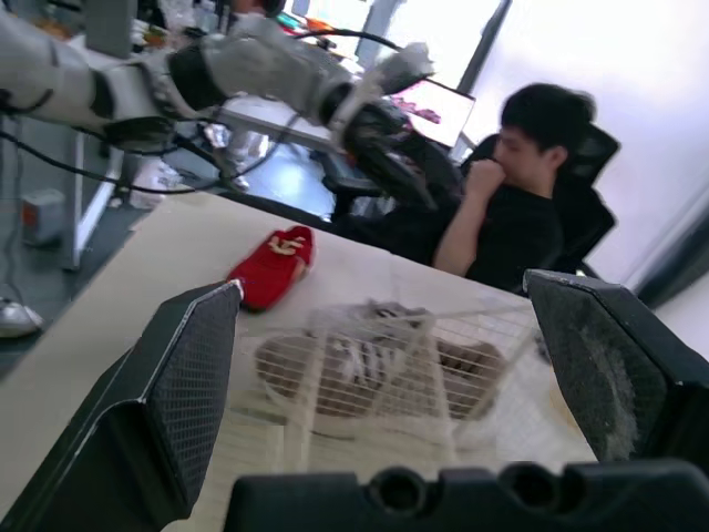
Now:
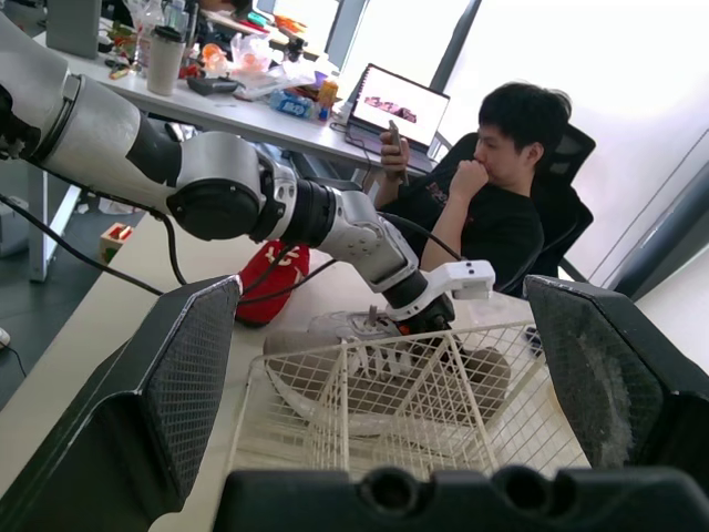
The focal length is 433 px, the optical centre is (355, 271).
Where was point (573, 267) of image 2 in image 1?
[592, 271]
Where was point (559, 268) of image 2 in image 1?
[578, 272]
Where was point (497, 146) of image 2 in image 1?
[519, 149]
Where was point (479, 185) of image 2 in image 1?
[495, 184]
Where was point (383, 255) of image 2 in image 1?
moved
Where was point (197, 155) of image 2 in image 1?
moved
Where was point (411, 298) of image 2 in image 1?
moved
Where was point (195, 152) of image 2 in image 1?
moved
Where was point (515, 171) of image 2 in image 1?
[537, 173]
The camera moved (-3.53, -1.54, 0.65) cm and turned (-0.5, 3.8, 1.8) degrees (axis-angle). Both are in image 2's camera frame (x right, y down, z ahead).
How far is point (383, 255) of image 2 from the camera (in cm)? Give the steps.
In image 1: it moved, so can't triangulate
Estimated depth ≈ 41.4 cm
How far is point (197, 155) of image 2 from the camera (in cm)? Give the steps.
In image 1: it moved, so can't triangulate
Estimated depth ≈ 31.6 cm
